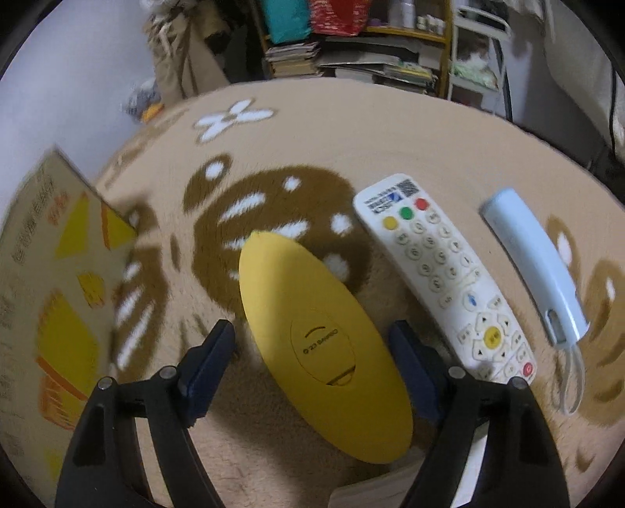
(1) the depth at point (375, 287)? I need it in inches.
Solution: 4.8
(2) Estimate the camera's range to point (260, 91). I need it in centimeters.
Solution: 26.1
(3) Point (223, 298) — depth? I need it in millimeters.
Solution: 132
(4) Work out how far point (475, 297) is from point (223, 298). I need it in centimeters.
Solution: 13.5
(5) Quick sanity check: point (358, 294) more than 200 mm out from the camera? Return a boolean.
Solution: False
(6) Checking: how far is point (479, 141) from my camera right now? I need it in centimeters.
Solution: 16.8
